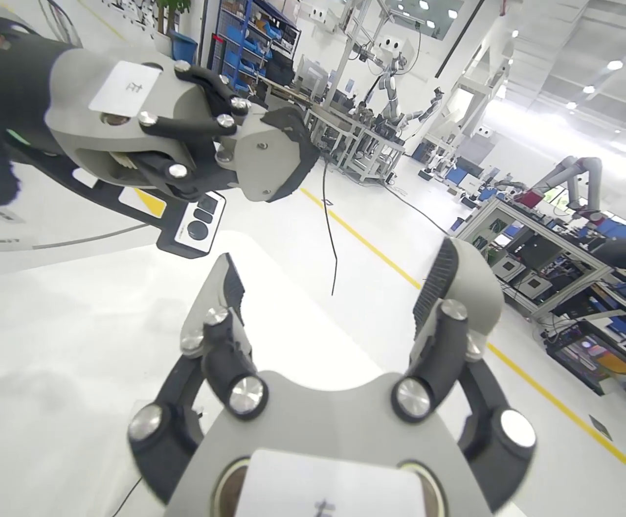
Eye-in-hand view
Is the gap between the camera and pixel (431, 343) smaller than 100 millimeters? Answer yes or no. yes
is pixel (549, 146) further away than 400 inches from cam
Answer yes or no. no
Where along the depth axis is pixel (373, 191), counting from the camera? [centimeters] 388.3 centimeters
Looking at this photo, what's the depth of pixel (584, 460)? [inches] 50.9 inches
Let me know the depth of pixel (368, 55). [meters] 3.628 meters
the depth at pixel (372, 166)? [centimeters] 390.3 centimeters
